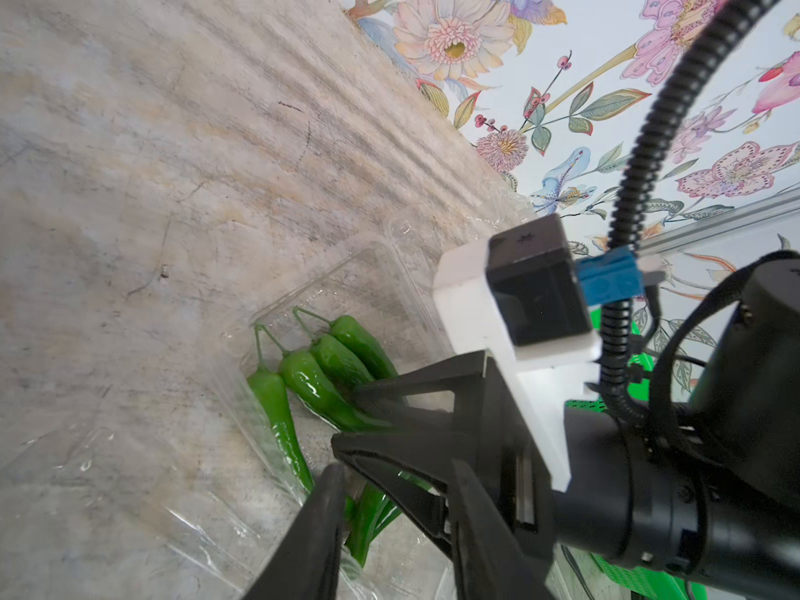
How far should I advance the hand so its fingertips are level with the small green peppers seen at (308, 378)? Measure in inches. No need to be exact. 3 in in the pointing direction.
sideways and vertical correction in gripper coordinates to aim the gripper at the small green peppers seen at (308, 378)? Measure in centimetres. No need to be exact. It's 5 cm to the left and 3 cm down.
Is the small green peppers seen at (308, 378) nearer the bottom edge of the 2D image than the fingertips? No.
